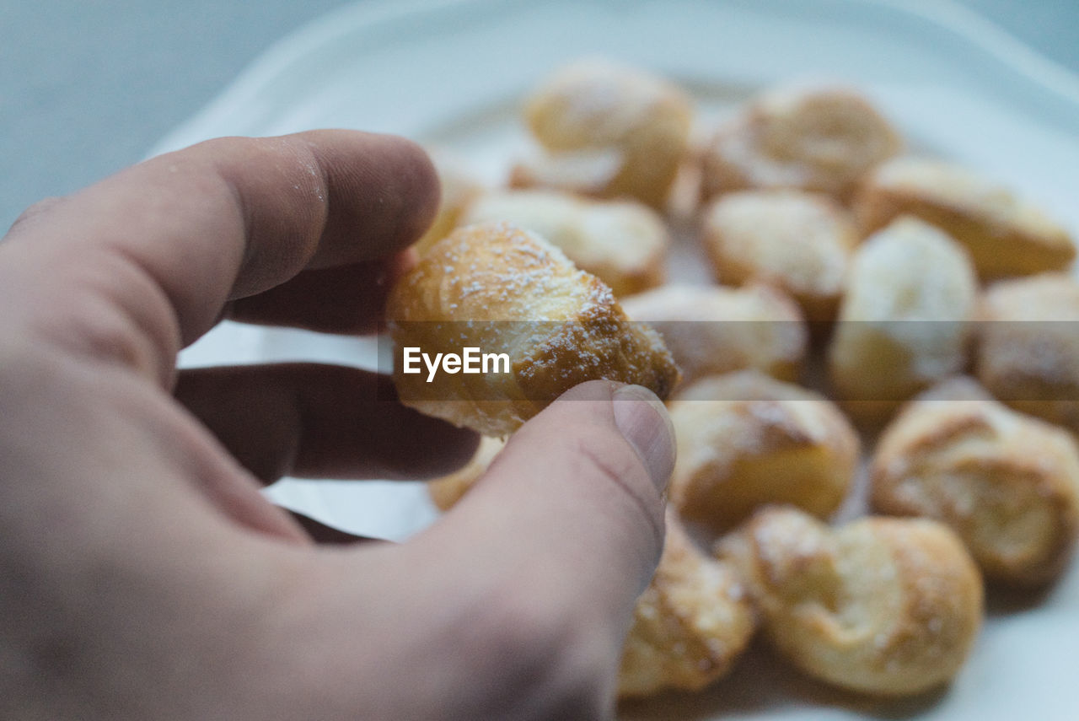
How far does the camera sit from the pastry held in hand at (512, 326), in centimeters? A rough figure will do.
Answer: 19 centimeters
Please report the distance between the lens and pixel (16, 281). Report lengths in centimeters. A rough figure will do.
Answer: 15 centimeters
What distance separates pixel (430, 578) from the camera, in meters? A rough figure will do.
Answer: 0.14 meters
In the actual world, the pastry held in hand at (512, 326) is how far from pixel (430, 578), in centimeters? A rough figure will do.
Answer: 6 centimeters
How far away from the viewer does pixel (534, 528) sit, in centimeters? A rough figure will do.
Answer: 15 centimeters
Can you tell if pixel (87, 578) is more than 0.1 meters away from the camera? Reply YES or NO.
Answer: YES
